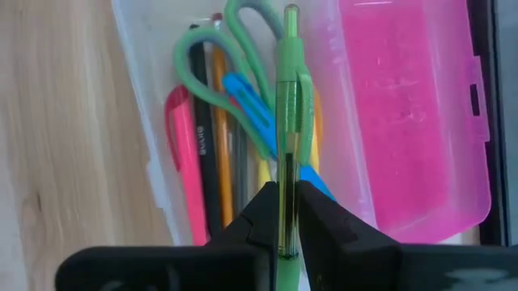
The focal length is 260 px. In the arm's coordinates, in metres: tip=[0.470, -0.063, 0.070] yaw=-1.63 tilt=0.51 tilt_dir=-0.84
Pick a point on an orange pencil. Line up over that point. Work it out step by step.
Orange pencil: at (222, 138)
Going straight down, the gripper lands at: (237, 175)
Gap right in the picture ~ -0.010 m
Gap up in the picture ~ 0.023 m
Picture right, in the arm's axes = (cos(yaw), sin(yaw)) = (cos(-1.63), sin(-1.63)) = (-0.059, -0.998)
Picture up, in the arm's axes = (-sin(yaw), cos(yaw)) = (0.998, -0.059)
Move = gap right * picture right + gap up * picture up = -0.010 * (-0.059, -0.998) + 0.023 * (0.998, -0.059) = (0.024, 0.009) m
New position = tip + move = (0.470, -0.063) + (0.024, 0.009) = (0.494, -0.054) m
Length of the move = sqrt(0.024**2 + 0.009**2) = 0.026 m
Lined up before moving (within 0.02 m)? 0.026 >= 0.02, so no
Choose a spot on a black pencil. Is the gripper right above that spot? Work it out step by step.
Black pencil: at (205, 128)
Going straight down, the gripper lands at: (237, 175)
Gap right in the picture ~ -0.022 m
Gap up in the picture ~ 0.030 m
Picture right, in the arm's axes = (cos(yaw), sin(yaw)) = (cos(-1.63), sin(-1.63)) = (-0.059, -0.998)
Picture up, in the arm's axes = (-sin(yaw), cos(yaw)) = (0.998, -0.059)
Move = gap right * picture right + gap up * picture up = -0.022 * (-0.059, -0.998) + 0.030 * (0.998, -0.059) = (0.031, 0.020) m
New position = tip + move = (0.470, -0.063) + (0.031, 0.020) = (0.501, -0.043) m
Length of the move = sqrt(0.031**2 + 0.020**2) = 0.037 m
Lined up (within 0.02 m)? 0.037 >= 0.02, so no
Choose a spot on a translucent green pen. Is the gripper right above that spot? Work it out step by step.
Translucent green pen: at (288, 121)
Going straight down, the gripper lands at: (237, 175)
Gap right in the picture ~ -0.005 m (measured parallel to the ground, though from here the point appears right of the landing spot)
Gap up in the picture ~ 0.028 m
Picture right, in the arm's axes = (cos(yaw), sin(yaw)) = (cos(-1.63), sin(-1.63)) = (-0.059, -0.998)
Picture up, in the arm's axes = (-sin(yaw), cos(yaw)) = (0.998, -0.059)
Move = gap right * picture right + gap up * picture up = -0.005 * (-0.059, -0.998) + 0.028 * (0.998, -0.059) = (0.028, 0.003) m
New position = tip + move = (0.470, -0.063) + (0.028, 0.003) = (0.498, -0.060) m
Length of the move = sqrt(0.028**2 + 0.003**2) = 0.028 m
Lined up (within 0.02 m)? 0.028 >= 0.02, so no
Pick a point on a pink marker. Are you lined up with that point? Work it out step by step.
Pink marker: at (185, 169)
Going straight down, the gripper lands at: (237, 175)
Gap right in the picture ~ -0.033 m
Gap up in the picture ~ 0.005 m
Picture right, in the arm's axes = (cos(yaw), sin(yaw)) = (cos(-1.63), sin(-1.63)) = (-0.059, -0.998)
Picture up, in the arm's axes = (-sin(yaw), cos(yaw)) = (0.998, -0.059)
Move = gap right * picture right + gap up * picture up = -0.033 * (-0.059, -0.998) + 0.005 * (0.998, -0.059) = (0.007, 0.033) m
New position = tip + move = (0.470, -0.063) + (0.007, 0.033) = (0.477, -0.030) m
Length of the move = sqrt(0.007**2 + 0.033**2) = 0.034 m
Lined up (within 0.02 m)? 0.034 >= 0.02, so no
